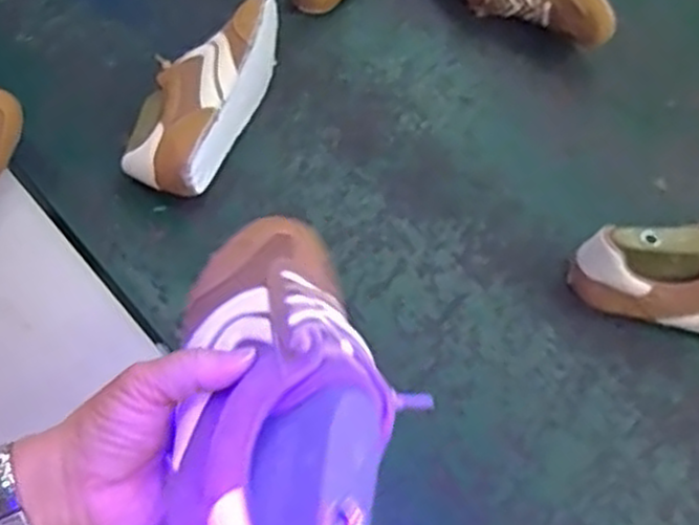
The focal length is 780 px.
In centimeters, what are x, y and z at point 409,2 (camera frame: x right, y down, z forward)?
(7.5, -32.8, 98.0)

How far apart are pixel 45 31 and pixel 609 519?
75.9 cm

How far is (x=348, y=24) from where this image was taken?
95.0cm

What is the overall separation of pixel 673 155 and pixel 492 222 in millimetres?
236

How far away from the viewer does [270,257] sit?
0.45 metres

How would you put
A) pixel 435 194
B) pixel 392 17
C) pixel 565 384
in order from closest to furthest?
pixel 565 384
pixel 435 194
pixel 392 17

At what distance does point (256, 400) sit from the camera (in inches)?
13.71

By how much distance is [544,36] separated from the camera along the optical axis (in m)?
0.98

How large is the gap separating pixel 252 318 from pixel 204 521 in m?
0.11

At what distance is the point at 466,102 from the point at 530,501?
434mm

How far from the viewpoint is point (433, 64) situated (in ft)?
3.04

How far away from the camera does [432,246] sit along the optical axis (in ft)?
2.62

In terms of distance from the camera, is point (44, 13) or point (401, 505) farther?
point (44, 13)

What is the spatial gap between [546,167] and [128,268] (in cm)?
45.3

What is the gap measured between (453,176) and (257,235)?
42.4cm

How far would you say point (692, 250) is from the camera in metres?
0.74

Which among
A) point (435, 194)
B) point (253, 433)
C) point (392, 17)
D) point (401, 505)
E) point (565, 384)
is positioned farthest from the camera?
point (392, 17)

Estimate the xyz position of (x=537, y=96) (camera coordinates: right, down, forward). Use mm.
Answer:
(212, -191, 918)

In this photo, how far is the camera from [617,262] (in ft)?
2.43

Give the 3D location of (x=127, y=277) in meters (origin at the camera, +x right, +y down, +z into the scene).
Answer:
(-0.209, 0.014, 0.723)

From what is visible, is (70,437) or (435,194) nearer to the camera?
(70,437)

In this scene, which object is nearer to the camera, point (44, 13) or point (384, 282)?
point (384, 282)

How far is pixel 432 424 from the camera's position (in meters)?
0.70
